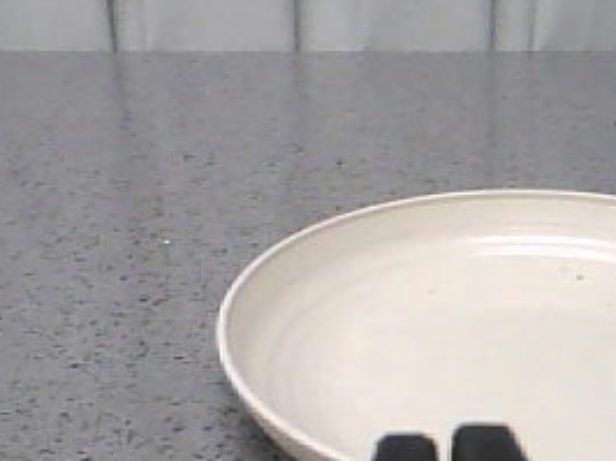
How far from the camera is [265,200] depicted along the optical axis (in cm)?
51.7

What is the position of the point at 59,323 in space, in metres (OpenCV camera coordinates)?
(-0.087, 0.033, 0.416)

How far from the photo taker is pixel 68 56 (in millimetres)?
757

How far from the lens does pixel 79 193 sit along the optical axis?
0.534m

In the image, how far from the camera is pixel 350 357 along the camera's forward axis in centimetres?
36.6

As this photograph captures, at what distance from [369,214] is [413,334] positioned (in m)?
0.061

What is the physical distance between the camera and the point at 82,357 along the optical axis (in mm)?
391

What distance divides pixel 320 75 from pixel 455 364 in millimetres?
376

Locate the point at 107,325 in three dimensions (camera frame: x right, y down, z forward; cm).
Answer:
(-7.0, 3.3, 41.2)

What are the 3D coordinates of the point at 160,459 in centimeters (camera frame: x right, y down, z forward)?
(-4.1, 6.5, 33.3)

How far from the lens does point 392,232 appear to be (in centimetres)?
42.0

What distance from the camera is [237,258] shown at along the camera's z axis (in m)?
0.458

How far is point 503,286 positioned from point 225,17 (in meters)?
0.407

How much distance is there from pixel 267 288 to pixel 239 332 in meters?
0.031

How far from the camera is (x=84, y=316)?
16.49 inches

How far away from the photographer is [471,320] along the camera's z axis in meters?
0.383
